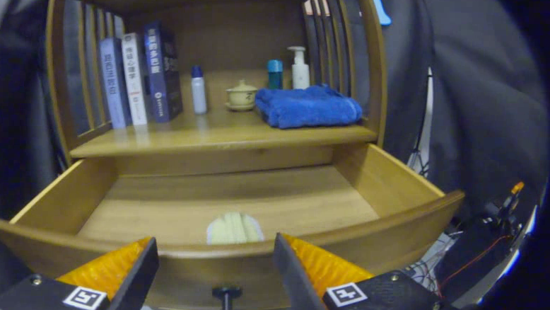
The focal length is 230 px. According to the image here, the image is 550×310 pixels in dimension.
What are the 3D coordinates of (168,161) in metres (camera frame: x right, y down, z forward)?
(-0.214, 0.015, 0.433)

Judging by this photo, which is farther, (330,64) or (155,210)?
(330,64)

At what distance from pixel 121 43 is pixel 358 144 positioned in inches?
22.05

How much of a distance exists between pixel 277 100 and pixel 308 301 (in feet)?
1.214

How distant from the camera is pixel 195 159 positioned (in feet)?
1.456

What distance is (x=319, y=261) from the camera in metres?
0.113

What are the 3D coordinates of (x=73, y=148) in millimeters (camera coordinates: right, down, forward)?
(-334, -11, 282)

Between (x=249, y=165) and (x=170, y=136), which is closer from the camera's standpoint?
(x=170, y=136)

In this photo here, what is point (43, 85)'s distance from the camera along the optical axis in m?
0.429

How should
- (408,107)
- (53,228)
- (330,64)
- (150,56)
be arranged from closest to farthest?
1. (53,228)
2. (150,56)
3. (330,64)
4. (408,107)

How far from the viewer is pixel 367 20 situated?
31.0cm

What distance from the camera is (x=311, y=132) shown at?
378 millimetres

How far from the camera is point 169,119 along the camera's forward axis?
47.2cm

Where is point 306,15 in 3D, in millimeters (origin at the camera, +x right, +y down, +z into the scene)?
(123, -461, 562)

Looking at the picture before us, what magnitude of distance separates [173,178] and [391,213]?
0.415m

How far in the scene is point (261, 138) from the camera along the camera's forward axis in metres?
0.345

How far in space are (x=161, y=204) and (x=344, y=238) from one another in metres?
0.319

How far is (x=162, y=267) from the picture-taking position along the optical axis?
0.140 metres

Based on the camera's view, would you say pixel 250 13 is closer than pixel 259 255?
No

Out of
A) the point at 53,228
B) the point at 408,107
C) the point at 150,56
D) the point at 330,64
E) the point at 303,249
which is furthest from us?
the point at 408,107

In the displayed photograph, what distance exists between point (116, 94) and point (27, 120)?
393 millimetres

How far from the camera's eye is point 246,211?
36.1 cm

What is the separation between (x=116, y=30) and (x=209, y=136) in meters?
0.493
